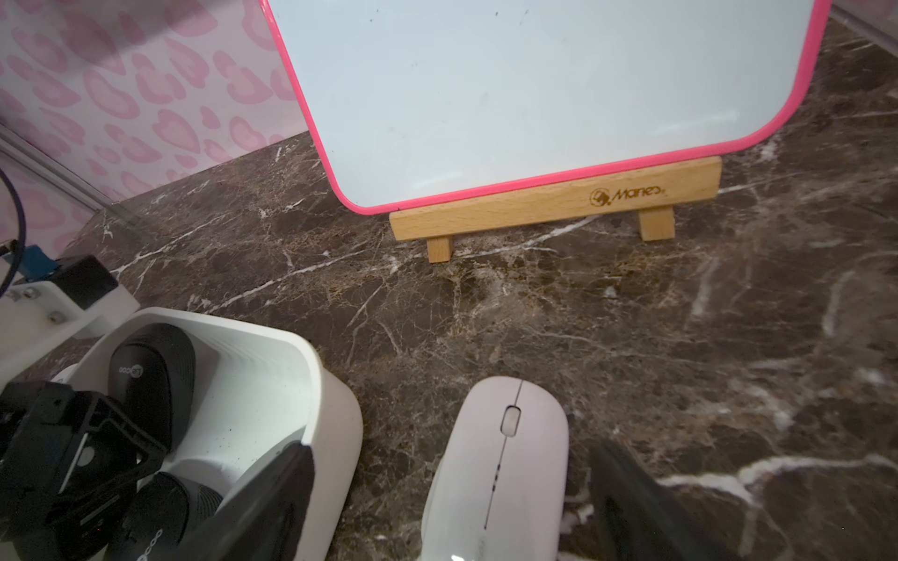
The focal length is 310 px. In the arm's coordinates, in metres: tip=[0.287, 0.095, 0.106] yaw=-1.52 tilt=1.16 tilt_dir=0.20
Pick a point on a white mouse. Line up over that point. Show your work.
White mouse: at (494, 507)
Spot straight below the gripper: (494, 490)
Offset right in the image ~ -0.001 m
Offset up in the image ~ -0.007 m
Image right, in the arm's axes = (cos(yaw), sin(yaw)) = (cos(-1.52), sin(-1.52)) = (0.051, -0.999)
Image up, in the arm's axes = (-sin(yaw), cos(yaw)) = (0.999, 0.051)
Move = offset right * image right + offset up * image up = -0.001 * (0.051, -0.999) + (-0.007) * (0.999, 0.051) = (-0.007, 0.001) m
Target = tip + move = (0.287, 0.095) + (-0.007, 0.001) = (0.280, 0.096) m
Length of the move = sqrt((-0.007)**2 + 0.001**2) = 0.007 m
Lined up before moving (within 0.02 m)? 0.007 < 0.02, so yes
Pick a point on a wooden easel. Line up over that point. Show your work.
Wooden easel: at (647, 190)
Spot straight below the gripper: (494, 490)
Offset right in the image ~ 0.102 m
Offset up in the image ~ 0.125 m
Image right, in the arm's axes = (cos(yaw), sin(yaw)) = (cos(-1.52), sin(-1.52)) = (0.051, -0.999)
Image up, in the arm's axes = (-sin(yaw), cos(yaw)) = (0.999, 0.051)
Move = offset right * image right + offset up * image up = 0.102 * (0.051, -0.999) + 0.125 * (0.999, 0.051) = (0.130, -0.096) m
Target = tip + move = (0.287, 0.095) + (0.130, -0.096) = (0.417, -0.001) m
Length of the move = sqrt(0.130**2 + (-0.096)**2) = 0.162 m
Lined up before moving (within 0.02 m)? 0.162 >= 0.02, so no
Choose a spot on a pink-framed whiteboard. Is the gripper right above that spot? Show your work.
Pink-framed whiteboard: at (463, 98)
Spot straight below the gripper: (494, 490)
Offset right in the image ~ 0.015 m (measured in the arm's xy plane; from this camera angle, the point appears left of the landing spot)
Offset up in the image ~ 0.180 m
Image right, in the arm's axes = (cos(yaw), sin(yaw)) = (cos(-1.52), sin(-1.52)) = (0.051, -0.999)
Image up, in the arm's axes = (-sin(yaw), cos(yaw)) = (0.999, 0.051)
Move = offset right * image right + offset up * image up = 0.015 * (0.051, -0.999) + 0.180 * (0.999, 0.051) = (0.181, -0.006) m
Target = tip + move = (0.287, 0.095) + (0.181, -0.006) = (0.468, 0.089) m
Length of the move = sqrt(0.181**2 + (-0.006)**2) = 0.181 m
Lined up (within 0.02 m)? 0.181 >= 0.02, so no
